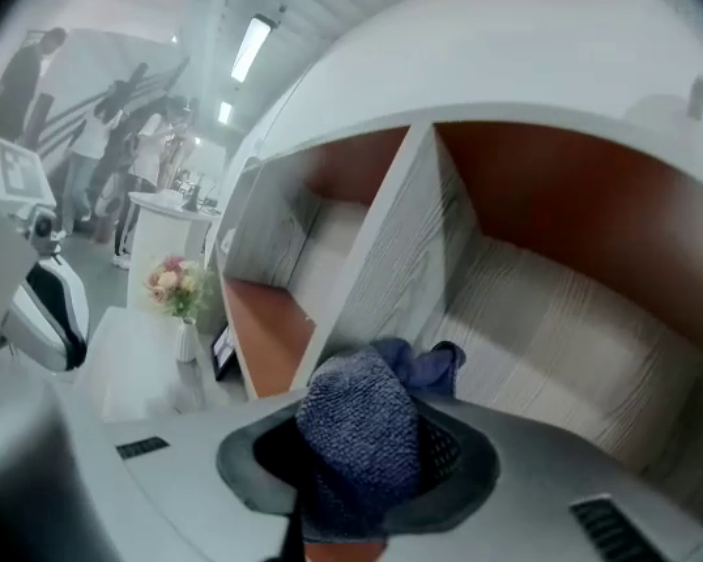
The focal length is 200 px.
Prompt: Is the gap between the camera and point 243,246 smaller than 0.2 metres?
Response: No.

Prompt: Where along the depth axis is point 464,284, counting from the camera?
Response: It's 0.173 metres away.

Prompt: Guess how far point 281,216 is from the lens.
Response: It's about 0.356 metres away.

